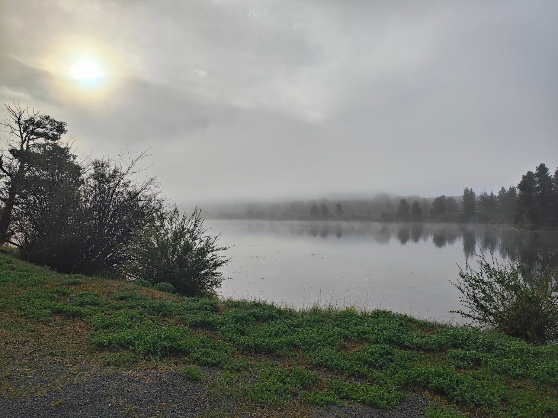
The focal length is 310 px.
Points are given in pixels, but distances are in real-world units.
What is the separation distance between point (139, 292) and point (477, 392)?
6.96m

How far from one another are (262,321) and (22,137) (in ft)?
62.5

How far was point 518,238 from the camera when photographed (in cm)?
4153

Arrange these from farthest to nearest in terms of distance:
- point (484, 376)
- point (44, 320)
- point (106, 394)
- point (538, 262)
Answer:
1. point (538, 262)
2. point (44, 320)
3. point (484, 376)
4. point (106, 394)

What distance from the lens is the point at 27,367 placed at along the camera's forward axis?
373 cm

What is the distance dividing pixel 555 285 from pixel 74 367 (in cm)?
894

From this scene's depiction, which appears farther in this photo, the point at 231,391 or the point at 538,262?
the point at 538,262

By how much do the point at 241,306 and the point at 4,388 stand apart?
188 inches

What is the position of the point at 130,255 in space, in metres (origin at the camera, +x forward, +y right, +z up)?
(12.36, -5.89, -1.84)

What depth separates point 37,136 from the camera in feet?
59.7

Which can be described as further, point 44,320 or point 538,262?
point 538,262

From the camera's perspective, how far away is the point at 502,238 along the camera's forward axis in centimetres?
4250

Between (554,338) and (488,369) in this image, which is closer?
(488,369)

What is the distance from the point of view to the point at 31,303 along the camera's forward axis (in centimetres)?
592

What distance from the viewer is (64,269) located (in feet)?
38.6

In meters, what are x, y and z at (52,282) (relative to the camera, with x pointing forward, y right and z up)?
(7.70, -5.58, -1.82)

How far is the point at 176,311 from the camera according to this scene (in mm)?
6367

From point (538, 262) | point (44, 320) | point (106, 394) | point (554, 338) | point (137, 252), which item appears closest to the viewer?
point (106, 394)

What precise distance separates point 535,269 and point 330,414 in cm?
1102

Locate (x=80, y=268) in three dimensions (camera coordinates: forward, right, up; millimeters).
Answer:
(11836, -7500, -2268)

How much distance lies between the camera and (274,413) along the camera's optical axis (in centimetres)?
320

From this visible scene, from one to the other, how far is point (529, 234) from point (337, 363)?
5879 centimetres

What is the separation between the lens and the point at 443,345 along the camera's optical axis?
209 inches
